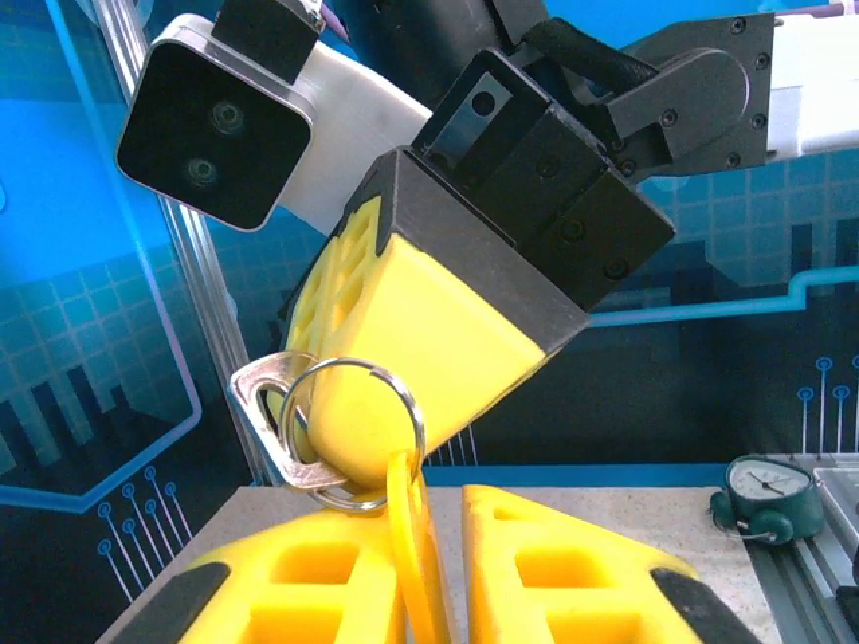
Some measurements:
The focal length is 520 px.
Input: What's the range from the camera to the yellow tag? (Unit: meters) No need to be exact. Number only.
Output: 0.06
